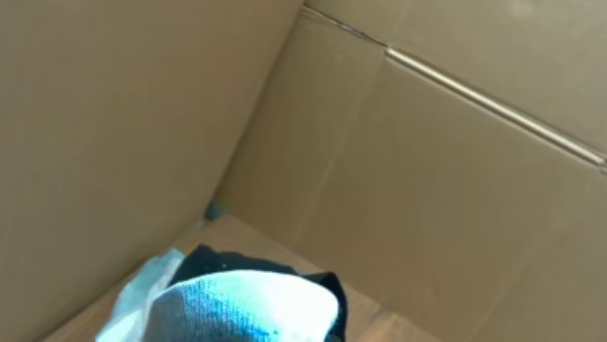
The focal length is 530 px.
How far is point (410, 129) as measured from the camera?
927mm

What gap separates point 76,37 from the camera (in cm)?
46.3

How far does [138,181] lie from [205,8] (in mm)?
260

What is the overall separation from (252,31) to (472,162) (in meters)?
0.433

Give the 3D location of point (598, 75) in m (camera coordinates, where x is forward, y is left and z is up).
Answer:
(0.791, -0.448, 0.146)

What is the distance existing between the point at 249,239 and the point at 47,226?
53.4 centimetres

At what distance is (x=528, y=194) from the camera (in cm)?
88.9

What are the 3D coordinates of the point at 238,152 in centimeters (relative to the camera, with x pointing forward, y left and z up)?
(107.2, 13.3, 3.8)

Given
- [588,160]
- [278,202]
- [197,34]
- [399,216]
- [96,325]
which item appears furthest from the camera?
[278,202]

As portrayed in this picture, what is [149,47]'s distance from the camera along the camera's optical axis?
1.873ft

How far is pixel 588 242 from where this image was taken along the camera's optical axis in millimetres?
879

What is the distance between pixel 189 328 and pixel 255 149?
0.965 meters

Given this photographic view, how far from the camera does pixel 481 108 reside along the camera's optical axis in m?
0.870

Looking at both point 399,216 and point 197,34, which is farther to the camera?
point 399,216

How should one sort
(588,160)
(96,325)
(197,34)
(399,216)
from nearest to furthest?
(197,34), (96,325), (588,160), (399,216)

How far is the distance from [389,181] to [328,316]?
89.7cm

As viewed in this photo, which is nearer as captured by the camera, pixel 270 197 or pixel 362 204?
pixel 362 204

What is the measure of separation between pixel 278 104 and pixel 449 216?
0.381 meters

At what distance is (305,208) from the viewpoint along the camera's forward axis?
106.1 centimetres

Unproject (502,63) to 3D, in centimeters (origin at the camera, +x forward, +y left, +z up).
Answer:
(83.6, -31.9, 17.2)

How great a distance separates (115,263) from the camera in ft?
2.713

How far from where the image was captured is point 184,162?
0.846 meters

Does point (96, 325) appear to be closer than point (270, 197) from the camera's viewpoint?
Yes
